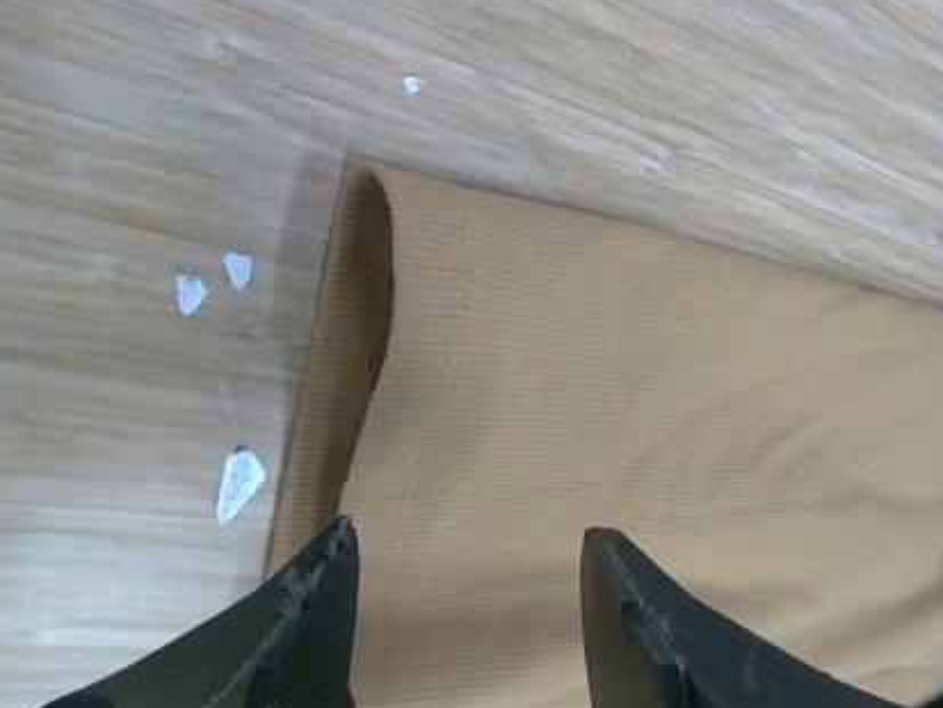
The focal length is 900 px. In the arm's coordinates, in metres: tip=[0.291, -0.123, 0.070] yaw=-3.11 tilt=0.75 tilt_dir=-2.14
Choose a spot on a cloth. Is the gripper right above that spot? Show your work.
Cloth: at (916, 494)
Spot straight below the gripper: (366, 459)
Offset right in the picture ≈ 0.182 m
Offset up in the picture ≈ -0.039 m
Picture right, in the arm's axes = (cos(yaw), sin(yaw)) = (cos(-3.11), sin(-3.11)) = (-1.000, -0.032)
Picture up, in the arm's axes = (-sin(yaw), cos(yaw)) = (0.032, -1.000)
Move = offset right × picture right + offset up × picture up = 0.182 × (-1.000, -0.032) + (-0.039) × (0.032, -1.000) = (-0.183, 0.033) m
Goal = tip + move = (0.291, -0.123) + (-0.183, 0.033) = (0.108, -0.090) m
Distance to move = √((-0.183)² + 0.033²) = 0.186 m
Lined up (within 0.02 m)? 0.186 ≥ 0.02, so no
